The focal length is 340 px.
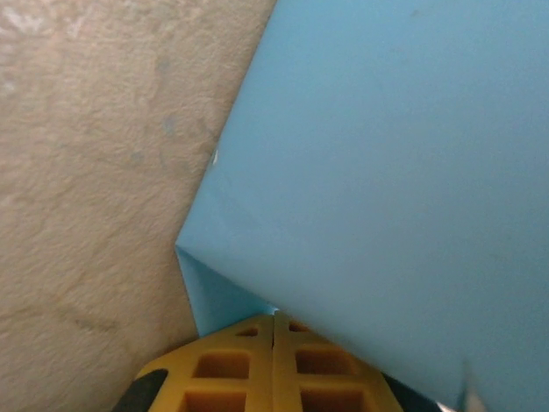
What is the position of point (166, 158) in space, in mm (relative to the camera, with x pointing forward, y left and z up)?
(64, 20, 9)

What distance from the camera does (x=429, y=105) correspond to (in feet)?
0.164

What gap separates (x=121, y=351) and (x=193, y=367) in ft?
0.046

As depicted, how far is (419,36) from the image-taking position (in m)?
0.052

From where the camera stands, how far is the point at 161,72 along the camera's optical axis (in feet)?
0.196

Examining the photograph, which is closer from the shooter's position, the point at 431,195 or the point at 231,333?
the point at 431,195

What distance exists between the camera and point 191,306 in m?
0.074

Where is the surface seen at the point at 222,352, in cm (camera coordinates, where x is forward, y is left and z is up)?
(7.1, 1.1, -3.1)

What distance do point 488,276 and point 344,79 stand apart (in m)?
0.037

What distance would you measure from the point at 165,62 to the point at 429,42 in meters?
0.044

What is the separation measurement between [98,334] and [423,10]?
0.251 feet

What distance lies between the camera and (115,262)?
6.0cm

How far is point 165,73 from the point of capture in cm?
6.0

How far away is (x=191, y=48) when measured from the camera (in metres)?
0.063

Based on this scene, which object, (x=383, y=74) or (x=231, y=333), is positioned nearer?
(x=383, y=74)

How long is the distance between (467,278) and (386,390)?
0.083ft

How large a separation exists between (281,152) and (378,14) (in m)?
0.028

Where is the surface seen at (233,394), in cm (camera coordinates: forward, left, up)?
(5.9, 0.7, -3.2)

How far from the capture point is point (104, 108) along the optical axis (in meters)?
0.054

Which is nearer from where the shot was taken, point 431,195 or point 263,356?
point 431,195

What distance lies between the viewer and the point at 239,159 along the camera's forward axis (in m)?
0.065
